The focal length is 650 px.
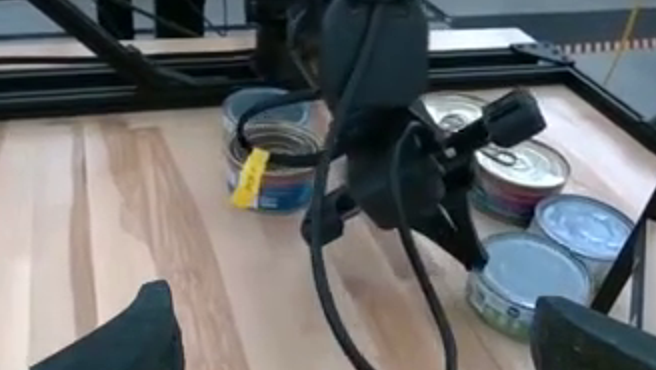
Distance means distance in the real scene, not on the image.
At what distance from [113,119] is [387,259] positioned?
31.5 centimetres

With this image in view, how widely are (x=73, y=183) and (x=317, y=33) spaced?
290 mm

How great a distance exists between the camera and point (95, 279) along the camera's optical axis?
45.9 centimetres

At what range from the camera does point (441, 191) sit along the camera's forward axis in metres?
0.417

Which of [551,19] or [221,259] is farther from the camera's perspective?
[551,19]

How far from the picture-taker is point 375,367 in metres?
0.424

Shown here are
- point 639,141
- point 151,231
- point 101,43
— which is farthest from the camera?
point 639,141

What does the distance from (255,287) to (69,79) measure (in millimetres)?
336

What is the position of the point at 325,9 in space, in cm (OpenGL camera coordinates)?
(-0.2, 10.1, -37.6)

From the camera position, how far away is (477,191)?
0.581 metres

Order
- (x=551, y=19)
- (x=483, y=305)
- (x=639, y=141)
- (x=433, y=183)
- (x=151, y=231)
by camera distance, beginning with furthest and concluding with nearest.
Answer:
(x=551, y=19) → (x=639, y=141) → (x=151, y=231) → (x=483, y=305) → (x=433, y=183)

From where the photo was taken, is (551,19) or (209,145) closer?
(209,145)

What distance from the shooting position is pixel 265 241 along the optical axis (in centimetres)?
51.5

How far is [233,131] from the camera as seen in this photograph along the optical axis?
58.4 cm

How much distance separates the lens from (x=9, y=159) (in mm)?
567

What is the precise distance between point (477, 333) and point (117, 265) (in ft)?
0.871

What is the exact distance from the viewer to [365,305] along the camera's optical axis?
0.470 metres

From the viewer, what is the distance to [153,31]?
94.8 cm

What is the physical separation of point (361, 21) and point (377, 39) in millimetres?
13

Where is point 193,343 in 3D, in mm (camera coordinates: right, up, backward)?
(-89, -104, -422)

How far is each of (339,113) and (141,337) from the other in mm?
271

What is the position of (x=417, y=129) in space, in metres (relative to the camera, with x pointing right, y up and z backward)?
(0.054, 0.034, -0.398)

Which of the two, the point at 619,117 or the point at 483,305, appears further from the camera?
the point at 619,117
